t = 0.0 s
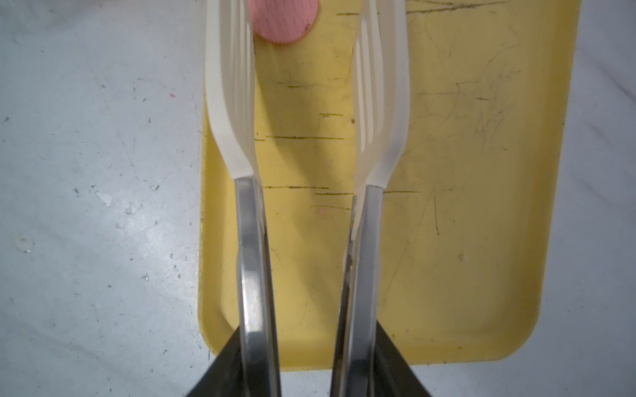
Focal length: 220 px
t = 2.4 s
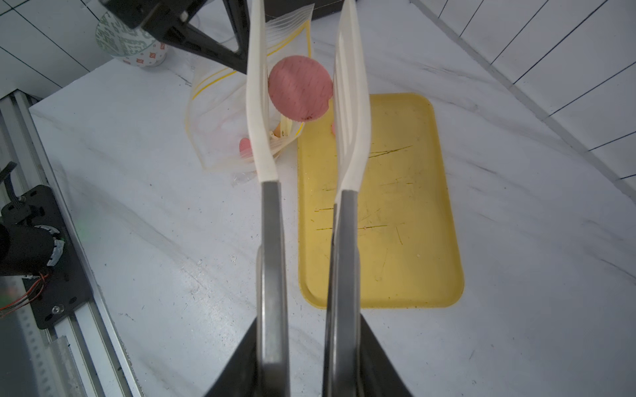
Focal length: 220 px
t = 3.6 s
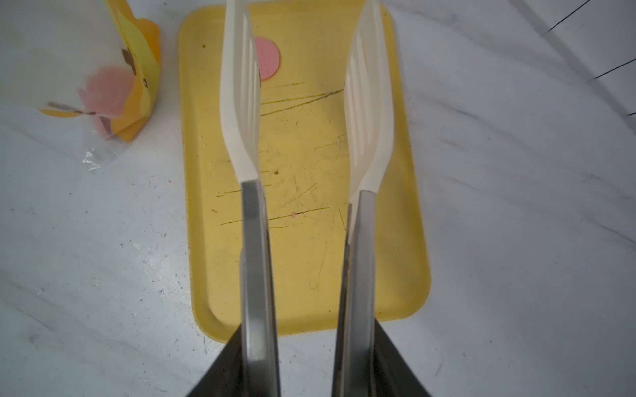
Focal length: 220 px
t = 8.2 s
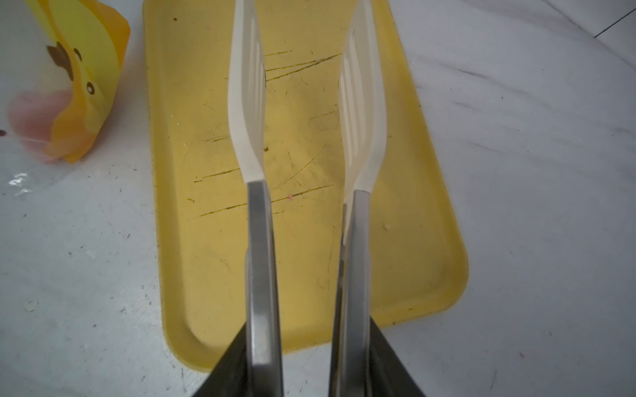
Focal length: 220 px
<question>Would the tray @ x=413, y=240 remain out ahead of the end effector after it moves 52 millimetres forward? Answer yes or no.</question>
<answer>yes</answer>
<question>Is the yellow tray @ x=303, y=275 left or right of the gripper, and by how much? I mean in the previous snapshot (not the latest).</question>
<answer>Probably 6 millimetres left.</answer>
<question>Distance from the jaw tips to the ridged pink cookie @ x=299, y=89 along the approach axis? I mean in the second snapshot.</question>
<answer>Around 83 millimetres to go.</answer>
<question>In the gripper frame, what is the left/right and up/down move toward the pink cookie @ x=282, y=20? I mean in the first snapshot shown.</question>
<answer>16 millimetres left and 115 millimetres up, then it's aligned.</answer>
